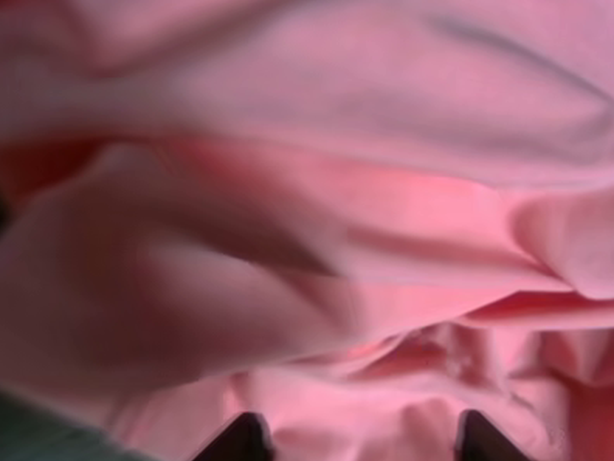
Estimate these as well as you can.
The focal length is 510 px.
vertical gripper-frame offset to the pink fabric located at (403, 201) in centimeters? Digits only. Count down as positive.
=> -2.7
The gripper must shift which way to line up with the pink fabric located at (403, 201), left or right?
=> right
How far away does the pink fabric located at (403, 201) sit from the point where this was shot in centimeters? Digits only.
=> 13.3
